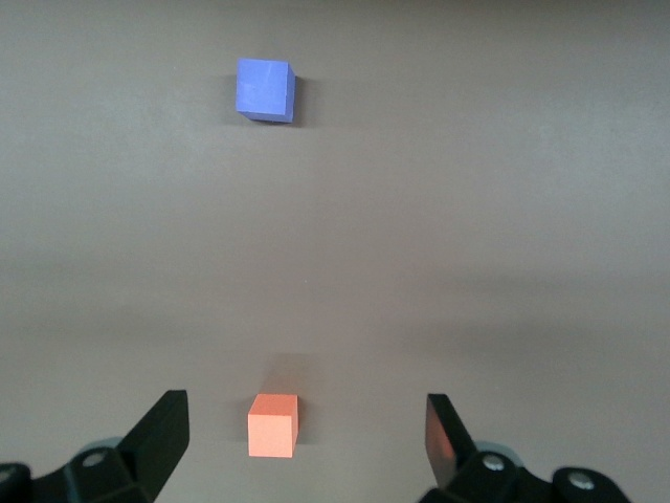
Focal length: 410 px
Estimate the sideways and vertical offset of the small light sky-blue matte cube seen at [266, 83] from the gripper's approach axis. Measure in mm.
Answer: left by 69 mm / up by 220 mm
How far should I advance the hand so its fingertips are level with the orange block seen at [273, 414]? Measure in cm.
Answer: approx. 36.0 cm
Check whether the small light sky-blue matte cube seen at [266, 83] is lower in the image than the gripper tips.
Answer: no
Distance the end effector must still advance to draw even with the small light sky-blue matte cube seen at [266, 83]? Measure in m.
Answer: approx. 0.335 m
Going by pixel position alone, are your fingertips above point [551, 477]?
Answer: yes
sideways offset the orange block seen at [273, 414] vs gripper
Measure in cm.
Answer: left by 7.2 cm
